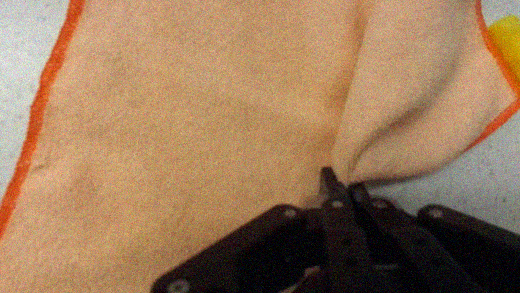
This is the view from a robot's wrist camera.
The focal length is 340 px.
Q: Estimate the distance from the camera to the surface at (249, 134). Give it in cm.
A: 16.6
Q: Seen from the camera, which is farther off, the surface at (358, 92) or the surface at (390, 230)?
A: surface at (358, 92)
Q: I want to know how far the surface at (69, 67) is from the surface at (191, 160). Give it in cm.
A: 6.8
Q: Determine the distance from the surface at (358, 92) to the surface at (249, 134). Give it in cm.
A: 5.5
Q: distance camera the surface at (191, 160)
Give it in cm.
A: 16.2
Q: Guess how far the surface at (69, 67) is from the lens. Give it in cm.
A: 15.7
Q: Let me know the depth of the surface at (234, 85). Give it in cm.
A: 16.6
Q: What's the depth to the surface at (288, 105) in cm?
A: 16.9
